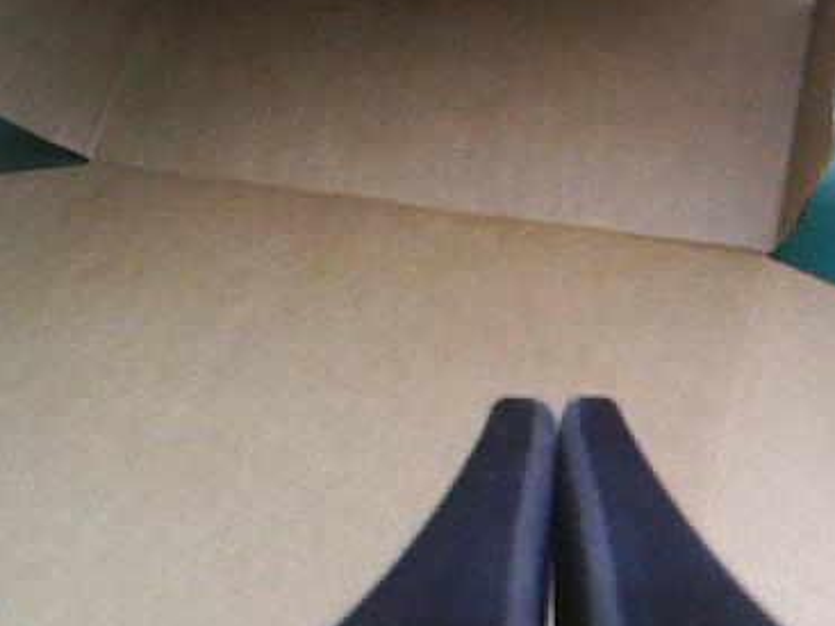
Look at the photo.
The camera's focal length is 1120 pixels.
<question>Am I to the right of the lid near <160, 369>, meaning I should slide left? Return a boolean.</question>
<answer>true</answer>
<question>Does the TCP fall short of the lid near <160, 369> after 4 in along its heading? Return a boolean.</question>
<answer>true</answer>
